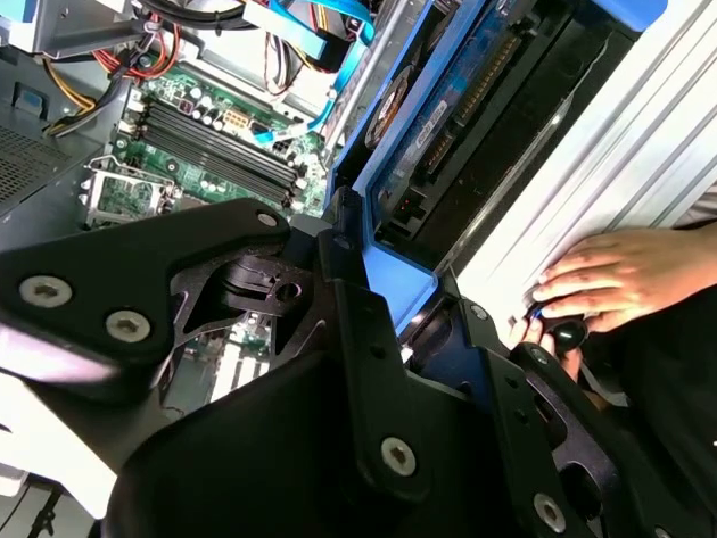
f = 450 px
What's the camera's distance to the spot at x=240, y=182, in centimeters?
39.7

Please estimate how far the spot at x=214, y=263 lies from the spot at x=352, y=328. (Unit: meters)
0.031

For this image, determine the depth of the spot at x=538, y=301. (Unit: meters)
0.487

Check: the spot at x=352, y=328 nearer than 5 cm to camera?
no

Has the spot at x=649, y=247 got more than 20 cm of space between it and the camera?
yes

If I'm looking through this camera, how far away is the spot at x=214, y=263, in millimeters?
91

